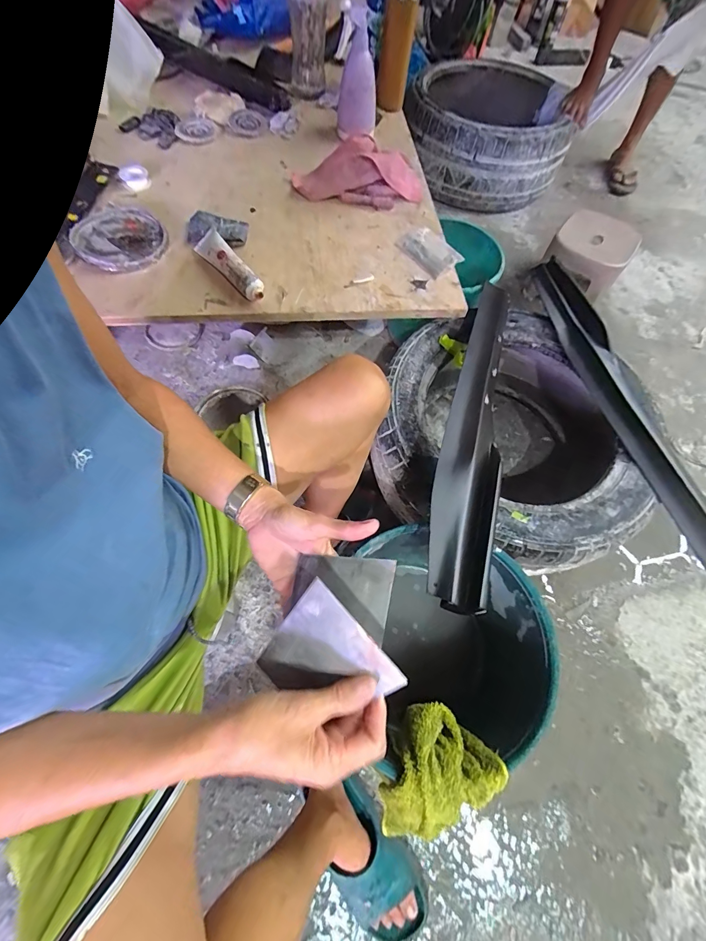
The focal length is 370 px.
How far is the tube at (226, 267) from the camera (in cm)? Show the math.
Endpoints: (202, 238), (262, 298)
Real size ≈ 14.6 cm
Size in the image = √((262 − 202)² + (298 − 238)²) = 85 px
Depth = focal length × real size / size in the image = 370 × 14.6 / 85 = 63.6 cm
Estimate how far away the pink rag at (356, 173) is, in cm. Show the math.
Endpoints: (292, 177), (423, 193)
Real size ≈ 26.1 cm
Size in the image = √((423 − 292)² + (193 − 177)²) = 132 px
Depth = focal length × real size / size in the image = 370 × 26.1 / 132 = 73.2 cm
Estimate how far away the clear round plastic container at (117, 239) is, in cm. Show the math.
Endpoints: (68, 239), (167, 239)
Real size ≈ 17.2 cm
Size in the image = 167 − 68 = 99 px
Depth = focal length × real size / size in the image = 370 × 17.2 / 99 = 64.3 cm
